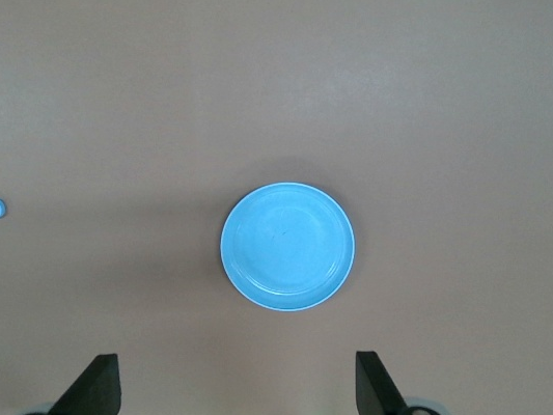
Looking through the camera, the spot at x=504, y=200 is about 60.2 centimeters away.
The spot at x=154, y=406 is at a depth of 67.1 centimeters.
From the lens, the spot at x=263, y=174 is about 60.1 centimeters away.
The camera depth at the spot at x=203, y=162 is 59.8 centimeters.
